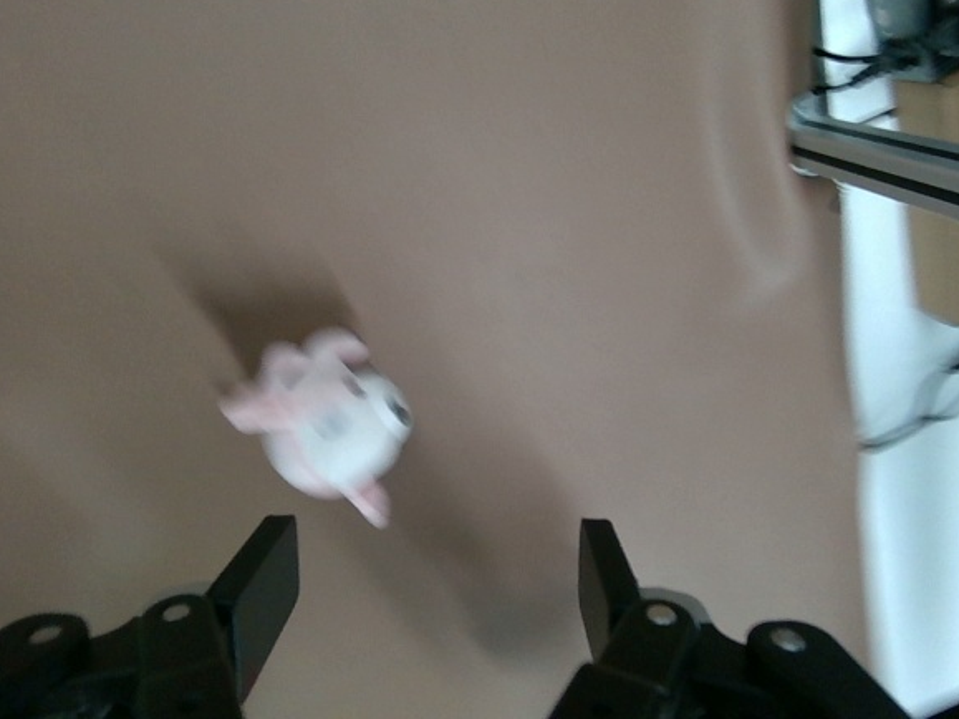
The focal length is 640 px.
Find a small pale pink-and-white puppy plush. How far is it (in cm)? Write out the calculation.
Position in the image: (332, 419)
Endpoints: (284, 478), (385, 378)
Size in the image = √((385 - 284)² + (478 - 378)²) = 142 px
Real size ≈ 11.7 cm
Distance = focal length × real size / size in the image = 640 × 11.7 / 142 = 52.7 cm
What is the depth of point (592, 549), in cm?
13.9
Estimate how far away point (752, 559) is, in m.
0.884
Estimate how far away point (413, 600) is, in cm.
79.4
